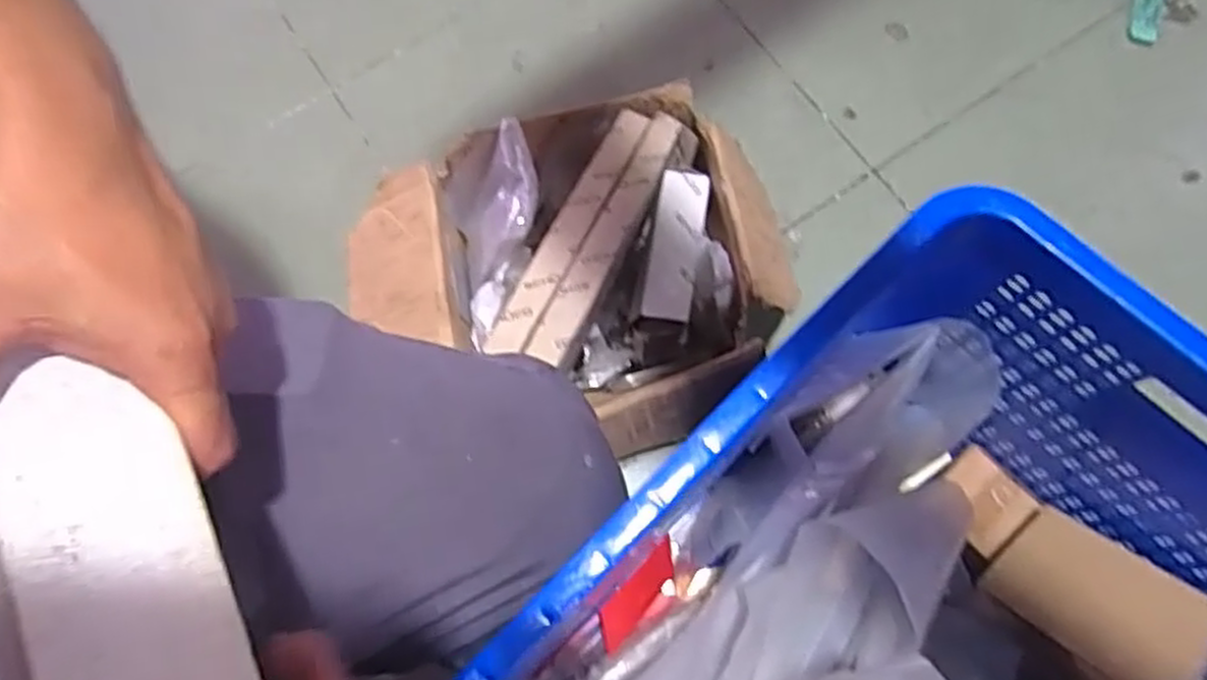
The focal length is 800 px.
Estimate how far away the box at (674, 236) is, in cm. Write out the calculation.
Edge pixels: (691, 171), (665, 321)
Physical span ≈ 13.0 cm
Span in pixels = √((691 - 665)² + (321 - 171)²) = 152 px
Depth = focal length × physical span / span in pixels = 800 × 13.0 / 152 = 68.4 cm
